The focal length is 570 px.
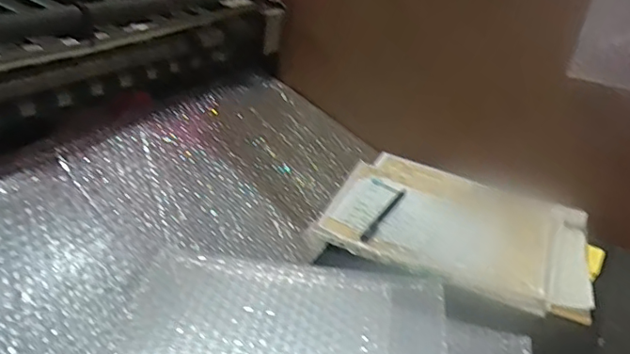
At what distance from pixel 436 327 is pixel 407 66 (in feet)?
2.04

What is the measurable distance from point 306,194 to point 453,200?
230 mm

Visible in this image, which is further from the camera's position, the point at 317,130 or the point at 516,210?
the point at 317,130

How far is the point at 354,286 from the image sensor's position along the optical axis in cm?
60.5

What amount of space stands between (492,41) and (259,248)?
0.63m

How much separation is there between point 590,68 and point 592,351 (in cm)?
38.4

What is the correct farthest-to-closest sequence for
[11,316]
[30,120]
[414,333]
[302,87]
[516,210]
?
[302,87], [516,210], [30,120], [414,333], [11,316]

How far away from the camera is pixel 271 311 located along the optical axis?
56.3 centimetres

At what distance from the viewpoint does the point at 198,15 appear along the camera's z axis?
0.85 meters

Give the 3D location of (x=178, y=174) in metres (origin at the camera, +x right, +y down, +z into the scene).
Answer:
(-0.174, -0.003, 0.726)

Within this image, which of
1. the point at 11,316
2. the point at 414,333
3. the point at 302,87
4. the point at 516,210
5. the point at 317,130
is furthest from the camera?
the point at 302,87

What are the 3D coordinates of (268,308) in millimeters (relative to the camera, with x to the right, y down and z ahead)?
(-46, 130, 566)

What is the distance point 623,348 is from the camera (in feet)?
2.12

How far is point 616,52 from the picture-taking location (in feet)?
2.53

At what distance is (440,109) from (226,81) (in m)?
0.43

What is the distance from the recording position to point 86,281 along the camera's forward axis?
0.56m

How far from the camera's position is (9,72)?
592 mm

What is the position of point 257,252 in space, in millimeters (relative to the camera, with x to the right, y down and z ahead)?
(-70, 92, 688)

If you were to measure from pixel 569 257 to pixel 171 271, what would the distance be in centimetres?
51.4

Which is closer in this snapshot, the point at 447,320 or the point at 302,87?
the point at 447,320

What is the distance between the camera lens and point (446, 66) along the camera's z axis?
1.08 metres

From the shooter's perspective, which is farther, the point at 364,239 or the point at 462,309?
the point at 364,239

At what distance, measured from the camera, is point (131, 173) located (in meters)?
0.70
